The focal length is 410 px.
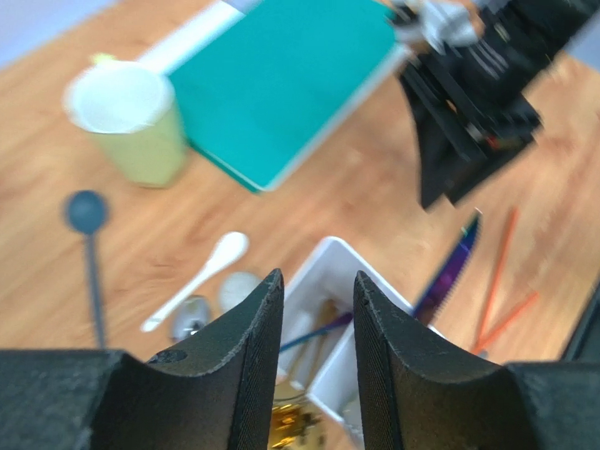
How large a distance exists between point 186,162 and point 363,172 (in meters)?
0.202

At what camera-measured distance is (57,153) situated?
1.533 ft

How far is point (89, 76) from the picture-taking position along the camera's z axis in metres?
0.368

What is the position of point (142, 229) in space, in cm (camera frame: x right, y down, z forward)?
(-16.4, 0.4, 43.0)

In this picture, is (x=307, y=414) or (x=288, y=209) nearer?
(x=307, y=414)

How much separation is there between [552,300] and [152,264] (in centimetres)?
41.5

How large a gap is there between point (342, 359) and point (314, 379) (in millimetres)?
31

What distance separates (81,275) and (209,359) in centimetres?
39.0

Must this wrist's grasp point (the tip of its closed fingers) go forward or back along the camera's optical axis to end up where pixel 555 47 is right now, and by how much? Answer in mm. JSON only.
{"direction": "forward", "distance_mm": 105}

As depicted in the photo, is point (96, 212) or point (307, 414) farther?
point (96, 212)

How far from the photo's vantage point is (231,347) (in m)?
0.079

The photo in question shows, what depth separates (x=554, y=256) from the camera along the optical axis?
16.95 inches

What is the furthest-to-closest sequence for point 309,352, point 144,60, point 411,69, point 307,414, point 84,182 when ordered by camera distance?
1. point 144,60
2. point 84,182
3. point 309,352
4. point 307,414
5. point 411,69

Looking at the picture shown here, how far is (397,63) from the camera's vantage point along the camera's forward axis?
0.547m

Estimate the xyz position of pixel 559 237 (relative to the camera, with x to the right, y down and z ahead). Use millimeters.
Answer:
(293, 14, 441)

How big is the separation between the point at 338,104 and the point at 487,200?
8.15 inches

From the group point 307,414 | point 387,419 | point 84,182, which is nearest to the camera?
point 387,419

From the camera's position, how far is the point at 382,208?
0.450 meters

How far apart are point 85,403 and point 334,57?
53.4 cm

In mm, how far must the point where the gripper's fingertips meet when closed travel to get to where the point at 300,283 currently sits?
133

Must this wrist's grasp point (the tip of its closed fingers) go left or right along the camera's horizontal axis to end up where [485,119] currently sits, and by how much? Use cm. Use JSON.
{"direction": "right", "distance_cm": 12.5}

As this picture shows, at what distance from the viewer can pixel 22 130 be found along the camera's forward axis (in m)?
0.478

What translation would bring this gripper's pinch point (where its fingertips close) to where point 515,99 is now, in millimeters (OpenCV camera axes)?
(152, -113, 140)

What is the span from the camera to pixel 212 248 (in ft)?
1.389

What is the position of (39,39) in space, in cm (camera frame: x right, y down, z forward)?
(-33.8, -24.1, 54.2)

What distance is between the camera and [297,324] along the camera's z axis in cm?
38.9

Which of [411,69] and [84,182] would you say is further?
[84,182]
